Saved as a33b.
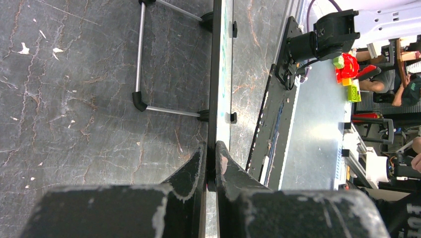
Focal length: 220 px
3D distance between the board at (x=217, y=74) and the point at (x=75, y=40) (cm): 18.0
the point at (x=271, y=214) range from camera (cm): 3.3
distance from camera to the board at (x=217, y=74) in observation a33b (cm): 14.0
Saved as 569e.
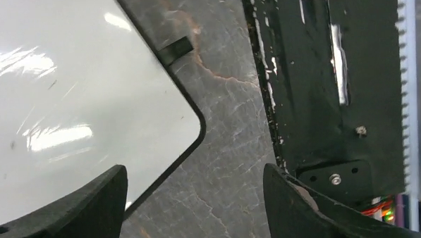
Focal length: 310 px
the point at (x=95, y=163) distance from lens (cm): 21.7
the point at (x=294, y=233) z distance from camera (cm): 9.6
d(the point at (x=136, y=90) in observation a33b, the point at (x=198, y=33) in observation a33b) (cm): 15.0
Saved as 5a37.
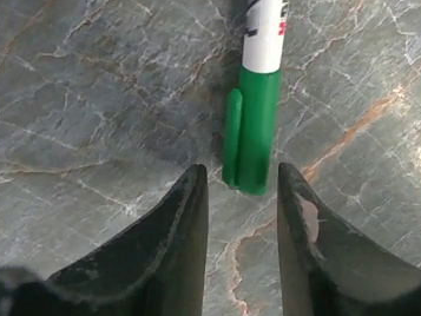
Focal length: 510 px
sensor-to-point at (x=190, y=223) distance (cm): 10.9
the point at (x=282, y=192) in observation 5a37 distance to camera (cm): 13.6
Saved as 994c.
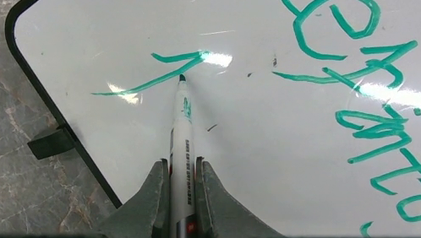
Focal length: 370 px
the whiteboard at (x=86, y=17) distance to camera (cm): 18.7
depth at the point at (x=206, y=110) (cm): 19.2
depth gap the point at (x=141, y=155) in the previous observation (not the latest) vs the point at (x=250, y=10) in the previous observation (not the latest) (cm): 2.6
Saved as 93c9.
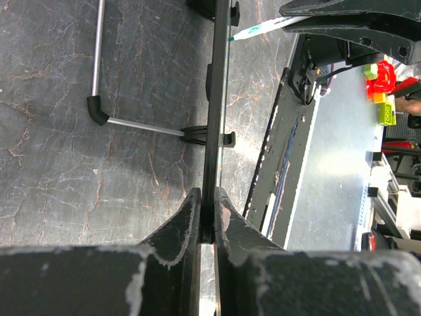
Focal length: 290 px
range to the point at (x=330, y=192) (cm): 60.9
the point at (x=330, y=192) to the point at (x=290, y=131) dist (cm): 21.2
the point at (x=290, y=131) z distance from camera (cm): 48.3
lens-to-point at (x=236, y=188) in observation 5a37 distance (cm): 15.3
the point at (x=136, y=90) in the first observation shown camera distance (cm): 26.6
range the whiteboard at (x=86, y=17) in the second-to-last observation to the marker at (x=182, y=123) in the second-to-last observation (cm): 8.1
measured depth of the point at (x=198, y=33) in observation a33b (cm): 34.7
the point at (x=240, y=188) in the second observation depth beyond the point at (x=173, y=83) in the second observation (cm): 6.3
